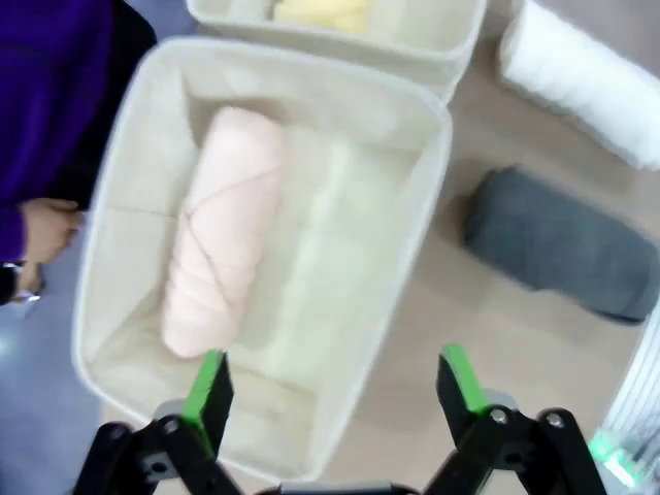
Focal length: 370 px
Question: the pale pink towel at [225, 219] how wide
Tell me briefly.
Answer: Probably around 3.1 inches.

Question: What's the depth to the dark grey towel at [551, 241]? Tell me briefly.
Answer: I'd estimate 10.4 inches.

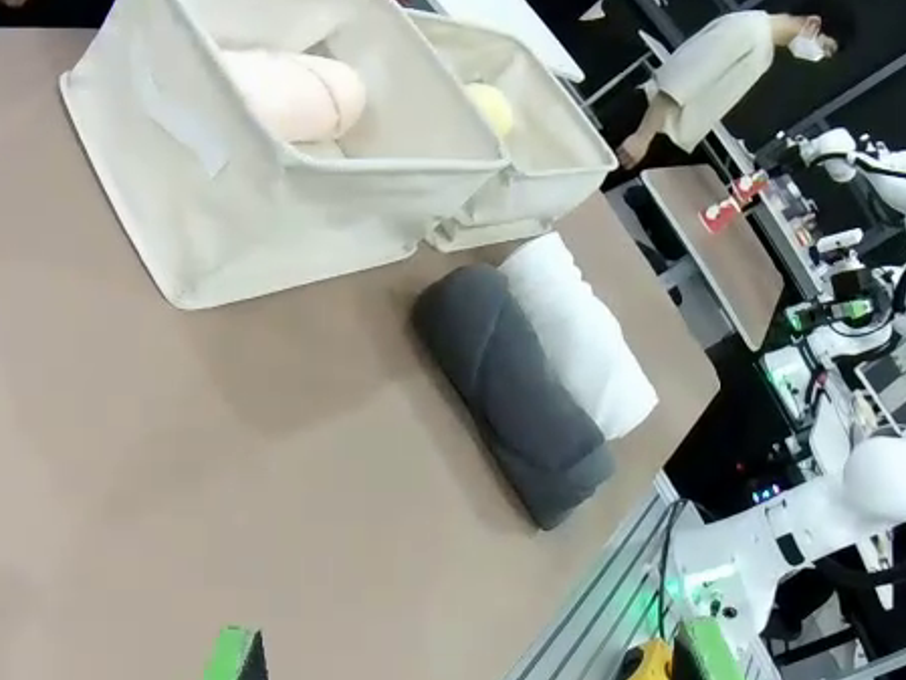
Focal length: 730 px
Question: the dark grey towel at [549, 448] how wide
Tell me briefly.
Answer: Probably around 2.8 inches.

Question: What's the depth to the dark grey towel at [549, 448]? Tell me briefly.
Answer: I'd estimate 22.2 inches.

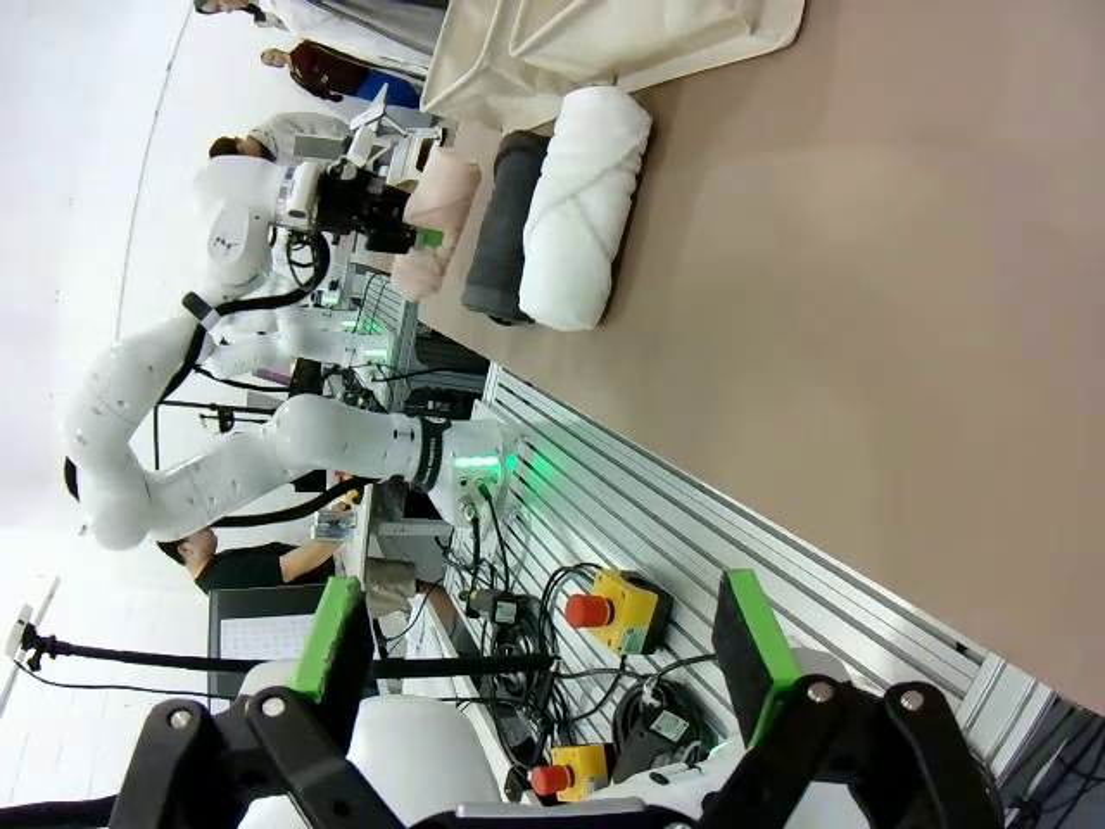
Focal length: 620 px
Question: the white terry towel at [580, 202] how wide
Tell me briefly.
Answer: Probably around 3.3 inches.

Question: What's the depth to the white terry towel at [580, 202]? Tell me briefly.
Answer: I'd estimate 20.0 inches.

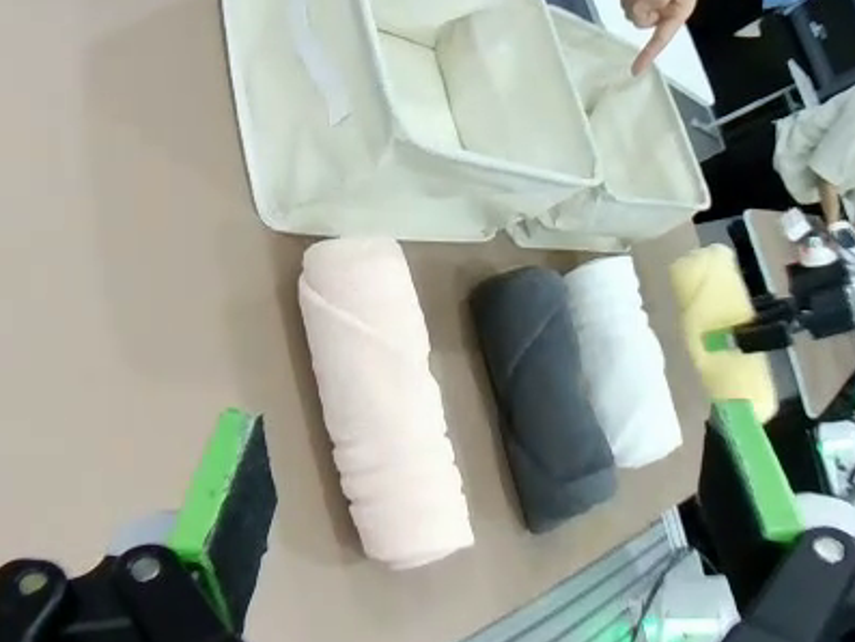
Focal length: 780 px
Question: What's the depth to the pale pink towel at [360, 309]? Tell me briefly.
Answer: I'd estimate 19.2 inches.

